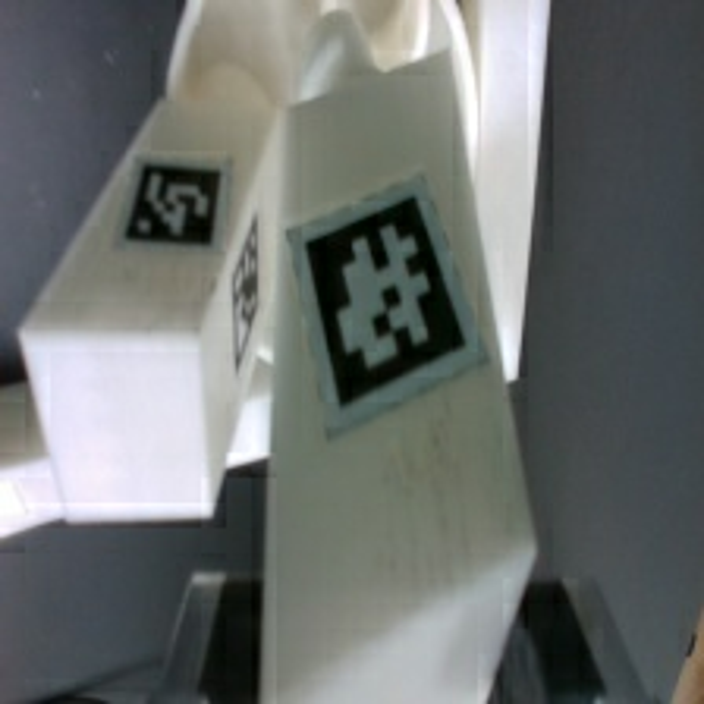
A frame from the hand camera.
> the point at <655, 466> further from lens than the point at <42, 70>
Yes
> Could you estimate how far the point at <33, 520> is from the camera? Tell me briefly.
Approximately 20.4cm.
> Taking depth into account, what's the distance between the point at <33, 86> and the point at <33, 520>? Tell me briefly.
Around 9.8cm, point to point.
